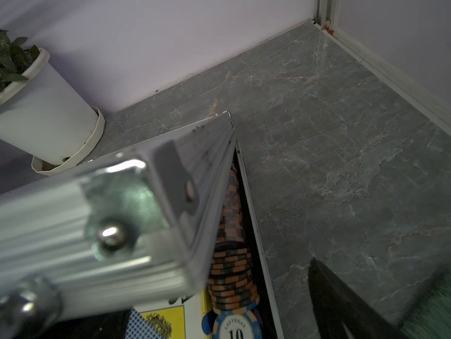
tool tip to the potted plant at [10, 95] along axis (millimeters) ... 213
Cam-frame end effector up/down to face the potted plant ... up
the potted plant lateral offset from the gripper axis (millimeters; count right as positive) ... -298
